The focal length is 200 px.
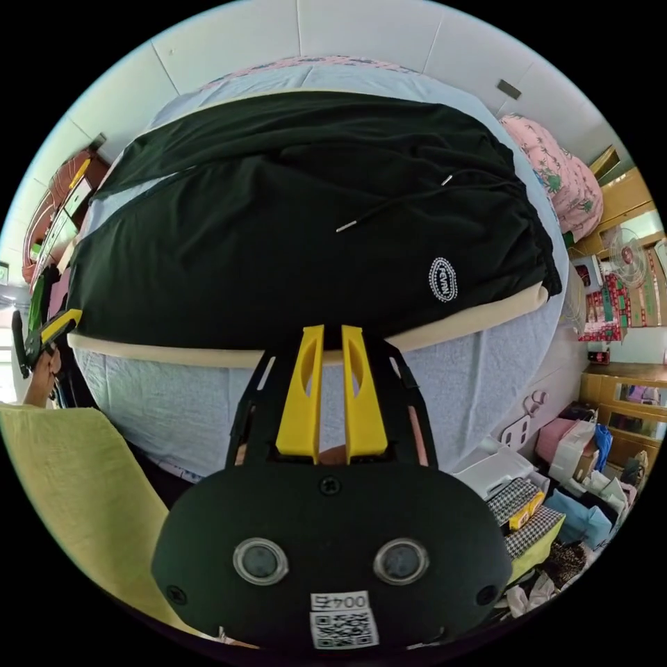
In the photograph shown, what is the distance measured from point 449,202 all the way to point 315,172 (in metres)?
0.145

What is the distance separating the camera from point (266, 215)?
16.2 centimetres

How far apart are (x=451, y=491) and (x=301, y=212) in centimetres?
21.3

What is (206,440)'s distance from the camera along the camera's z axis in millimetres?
164

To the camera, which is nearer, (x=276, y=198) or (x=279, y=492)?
(x=279, y=492)

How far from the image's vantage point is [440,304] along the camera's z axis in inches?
6.12

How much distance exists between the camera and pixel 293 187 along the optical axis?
0.160m

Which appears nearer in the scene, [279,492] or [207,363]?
[279,492]

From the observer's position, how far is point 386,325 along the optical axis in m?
0.158

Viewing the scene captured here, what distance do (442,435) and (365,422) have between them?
151mm

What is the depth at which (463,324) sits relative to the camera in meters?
0.144

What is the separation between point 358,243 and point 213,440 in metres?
0.241

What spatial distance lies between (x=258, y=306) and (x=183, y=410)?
14.4cm

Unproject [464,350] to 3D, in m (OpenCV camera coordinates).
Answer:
(0.129, 0.013, 0.163)

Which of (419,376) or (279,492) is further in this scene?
(419,376)

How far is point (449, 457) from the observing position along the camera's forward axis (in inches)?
6.28

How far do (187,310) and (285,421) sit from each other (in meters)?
0.172

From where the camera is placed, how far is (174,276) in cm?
16.4

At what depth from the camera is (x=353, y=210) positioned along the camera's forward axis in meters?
0.159

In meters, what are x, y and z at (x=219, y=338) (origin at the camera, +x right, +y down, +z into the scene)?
(-0.104, 0.001, 0.161)

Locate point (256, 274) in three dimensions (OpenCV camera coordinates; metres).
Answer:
(-0.068, -0.056, 0.162)
